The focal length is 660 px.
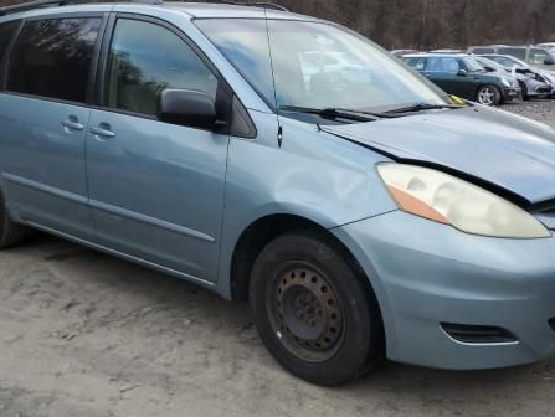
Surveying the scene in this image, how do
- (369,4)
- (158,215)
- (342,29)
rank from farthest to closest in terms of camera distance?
(369,4)
(342,29)
(158,215)

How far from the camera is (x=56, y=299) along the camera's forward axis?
4239 mm

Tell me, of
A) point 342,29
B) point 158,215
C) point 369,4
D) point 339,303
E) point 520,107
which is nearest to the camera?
point 339,303

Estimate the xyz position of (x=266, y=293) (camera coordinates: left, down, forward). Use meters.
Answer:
(0.05, 0.42, 3.25)

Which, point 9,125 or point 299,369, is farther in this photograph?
point 9,125

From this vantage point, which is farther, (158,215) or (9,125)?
(9,125)

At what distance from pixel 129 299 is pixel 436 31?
62.8 meters

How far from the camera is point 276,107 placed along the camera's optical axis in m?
3.29

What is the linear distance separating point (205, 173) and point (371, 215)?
38.2 inches

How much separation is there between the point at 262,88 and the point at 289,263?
3.02 ft

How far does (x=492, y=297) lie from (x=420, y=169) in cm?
61

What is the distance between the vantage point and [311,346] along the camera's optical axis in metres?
3.16

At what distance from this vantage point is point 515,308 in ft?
8.77

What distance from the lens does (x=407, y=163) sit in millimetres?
2896

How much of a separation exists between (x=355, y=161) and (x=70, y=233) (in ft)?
7.37

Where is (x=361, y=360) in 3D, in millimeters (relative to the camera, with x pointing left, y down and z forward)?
(-375, 675, 2957)

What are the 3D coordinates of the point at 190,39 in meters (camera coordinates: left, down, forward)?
(0.47, -0.92, 3.56)

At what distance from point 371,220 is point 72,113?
2.21 m

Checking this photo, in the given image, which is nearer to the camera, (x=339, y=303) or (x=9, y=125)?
(x=339, y=303)

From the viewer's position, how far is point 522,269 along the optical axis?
2.66 m

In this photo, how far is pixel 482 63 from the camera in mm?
19909

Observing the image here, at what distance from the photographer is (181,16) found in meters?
3.66

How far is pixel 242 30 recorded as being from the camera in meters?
3.72
